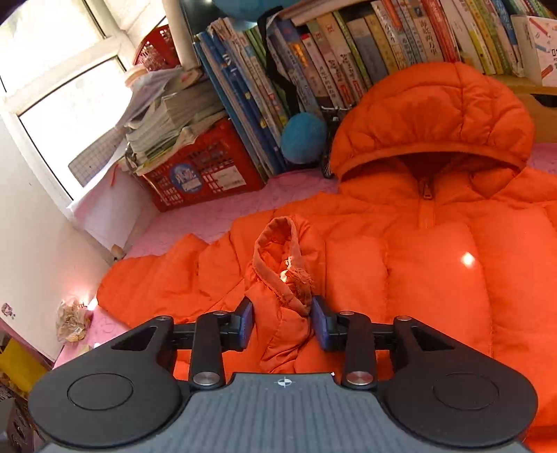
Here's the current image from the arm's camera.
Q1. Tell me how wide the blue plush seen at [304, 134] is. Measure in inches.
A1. The physical width of the blue plush seen at [304, 134] comes out to 2.6in.

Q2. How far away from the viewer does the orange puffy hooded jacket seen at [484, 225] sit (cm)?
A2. The estimated depth of the orange puffy hooded jacket seen at [484, 225] from the camera is 15.2cm.

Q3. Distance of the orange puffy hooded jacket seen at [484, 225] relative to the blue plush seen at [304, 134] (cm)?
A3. The segment joining the blue plush seen at [304, 134] and the orange puffy hooded jacket seen at [484, 225] has a length of 26.0cm.

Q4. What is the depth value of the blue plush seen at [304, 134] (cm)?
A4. Seen from the camera, the blue plush seen at [304, 134] lies at a depth of 33.9cm.

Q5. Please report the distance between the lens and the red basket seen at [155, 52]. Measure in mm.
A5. The distance from the camera to the red basket seen at [155, 52] is 334mm.

